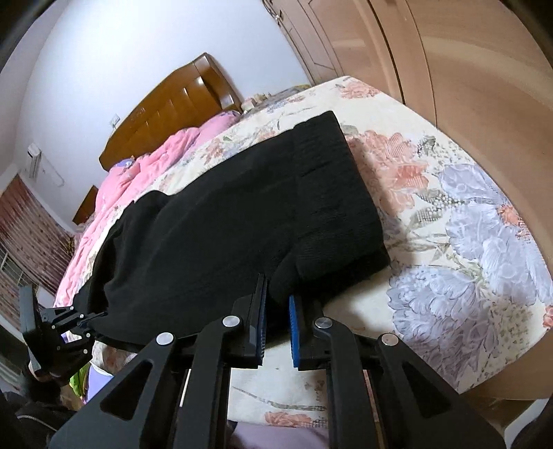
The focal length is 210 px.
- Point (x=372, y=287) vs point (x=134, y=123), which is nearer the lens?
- It looks like point (x=372, y=287) is nearer.
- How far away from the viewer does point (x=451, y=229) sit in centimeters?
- I'd estimate 11.2 cm.
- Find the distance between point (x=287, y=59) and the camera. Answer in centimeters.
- Somewhere near 130.8 cm.
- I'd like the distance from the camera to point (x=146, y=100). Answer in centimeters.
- I'd say 142.8 cm.
